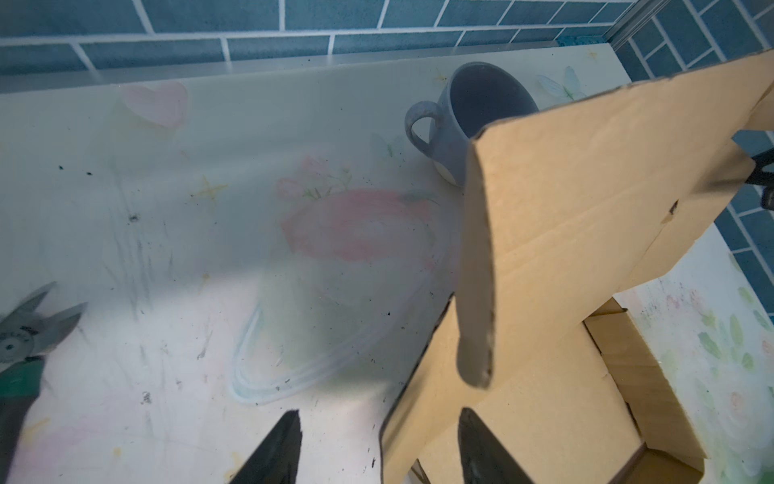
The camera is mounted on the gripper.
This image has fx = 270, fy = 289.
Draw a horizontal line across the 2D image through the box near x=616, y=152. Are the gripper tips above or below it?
below
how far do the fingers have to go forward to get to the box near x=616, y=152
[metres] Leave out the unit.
0.031
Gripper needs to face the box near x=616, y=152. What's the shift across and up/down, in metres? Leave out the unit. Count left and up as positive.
-0.078, 0.077
